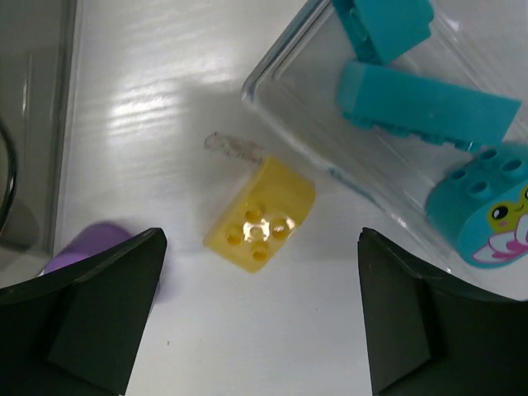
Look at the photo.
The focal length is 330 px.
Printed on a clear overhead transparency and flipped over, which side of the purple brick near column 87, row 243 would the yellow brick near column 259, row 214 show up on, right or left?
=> left
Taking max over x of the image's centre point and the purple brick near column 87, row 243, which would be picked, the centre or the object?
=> the centre
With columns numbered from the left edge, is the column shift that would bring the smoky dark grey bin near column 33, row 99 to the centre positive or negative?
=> positive
